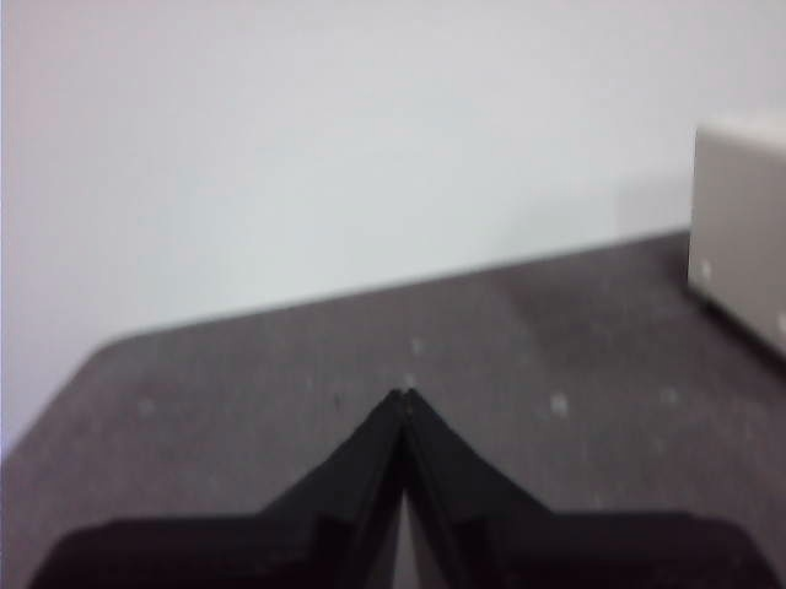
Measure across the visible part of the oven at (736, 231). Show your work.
Real span ~ 18.0 cm
Edge pixels: (736, 124), (736, 322)
Span in the image = 322 - 124 = 198 px
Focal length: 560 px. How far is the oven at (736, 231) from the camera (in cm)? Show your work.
Depth = focal length * real span / span in the image = 560 * 18.0 / 198 = 50.9 cm
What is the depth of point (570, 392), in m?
0.510
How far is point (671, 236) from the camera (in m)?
0.780
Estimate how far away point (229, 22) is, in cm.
64.4
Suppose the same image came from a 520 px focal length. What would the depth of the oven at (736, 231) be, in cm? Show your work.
Depth = focal length * real span / span in the image = 520 * 18.0 / 198 = 47.3 cm
